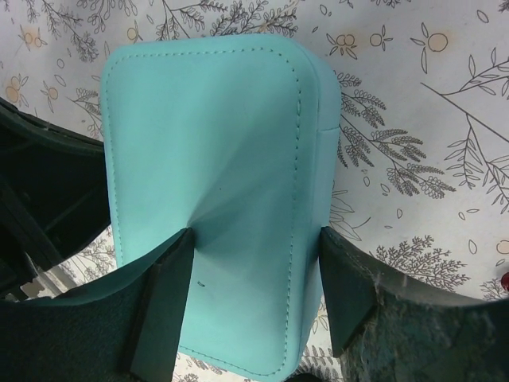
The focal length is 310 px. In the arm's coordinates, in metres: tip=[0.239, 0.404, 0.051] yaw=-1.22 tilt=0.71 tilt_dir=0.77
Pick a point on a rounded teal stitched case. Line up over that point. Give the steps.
Rounded teal stitched case: pixel (221, 131)
Going straight down, the gripper lands at: (255, 233)
Offset right in the image ≈ -0.009 m
Offset up in the image ≈ 0.049 m
Image right, in the arm's axes = (cos(yaw), sin(yaw)) = (cos(-1.22), sin(-1.22)) = (0.344, -0.939)
Image up, in the arm's axes = (-sin(yaw), cos(yaw)) = (0.939, 0.344)
Move = offset right × image right + offset up × image up = -0.009 × (0.344, -0.939) + 0.049 × (0.939, 0.344) = (0.043, 0.025) m
New position = tip + move = (0.239, 0.404) + (0.043, 0.025) = (0.282, 0.429) m
Length of the move = √(0.043² + 0.025²) = 0.050 m
Lined up before moving (within 0.02 m)? 0.050 ≥ 0.02, so no
